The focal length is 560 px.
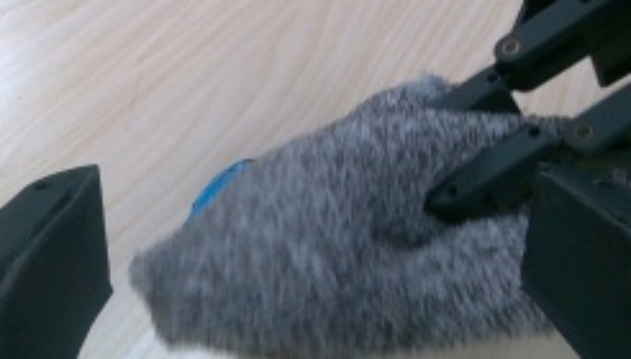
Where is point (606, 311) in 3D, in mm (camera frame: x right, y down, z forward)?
(39, 18, 79)

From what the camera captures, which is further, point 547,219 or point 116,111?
point 116,111

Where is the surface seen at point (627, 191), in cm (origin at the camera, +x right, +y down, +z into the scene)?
(4.6, 0.2, 8.7)

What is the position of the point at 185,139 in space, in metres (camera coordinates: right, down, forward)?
(-0.067, -0.020, 0.280)

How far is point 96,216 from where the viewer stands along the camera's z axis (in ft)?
0.280

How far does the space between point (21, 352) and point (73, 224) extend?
0.76 inches

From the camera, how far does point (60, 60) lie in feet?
0.970

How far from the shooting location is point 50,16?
1.029 ft

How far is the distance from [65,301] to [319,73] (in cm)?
26.6

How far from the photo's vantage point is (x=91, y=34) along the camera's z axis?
0.311 meters

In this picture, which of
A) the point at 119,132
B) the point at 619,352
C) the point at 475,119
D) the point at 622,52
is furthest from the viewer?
the point at 119,132

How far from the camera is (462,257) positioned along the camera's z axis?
5.67 inches

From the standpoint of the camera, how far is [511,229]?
0.154m

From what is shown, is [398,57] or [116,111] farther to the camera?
[398,57]

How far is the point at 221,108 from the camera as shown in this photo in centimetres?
29.7

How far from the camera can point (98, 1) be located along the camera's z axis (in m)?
0.329

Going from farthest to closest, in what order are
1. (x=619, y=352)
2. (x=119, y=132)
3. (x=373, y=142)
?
(x=119, y=132) → (x=373, y=142) → (x=619, y=352)

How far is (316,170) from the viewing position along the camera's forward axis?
13.0 centimetres

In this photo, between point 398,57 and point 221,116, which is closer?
point 221,116

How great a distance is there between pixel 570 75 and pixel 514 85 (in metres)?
0.211

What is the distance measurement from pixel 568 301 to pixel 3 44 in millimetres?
312

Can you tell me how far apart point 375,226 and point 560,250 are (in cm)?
5.5

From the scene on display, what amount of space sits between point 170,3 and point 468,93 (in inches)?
9.13
